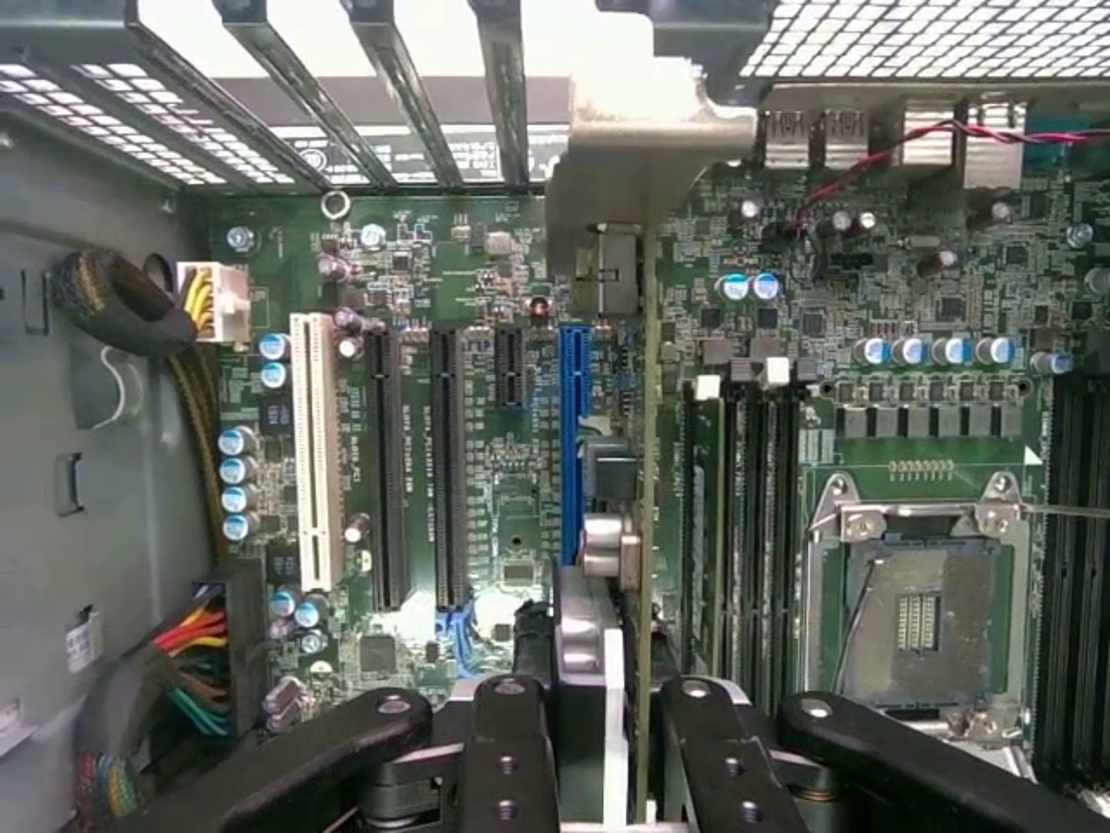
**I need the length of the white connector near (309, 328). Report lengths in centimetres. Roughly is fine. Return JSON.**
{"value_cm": 8}

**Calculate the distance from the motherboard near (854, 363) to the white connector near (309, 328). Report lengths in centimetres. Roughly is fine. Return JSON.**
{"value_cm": 17}

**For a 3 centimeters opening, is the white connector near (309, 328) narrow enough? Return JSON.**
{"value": true}

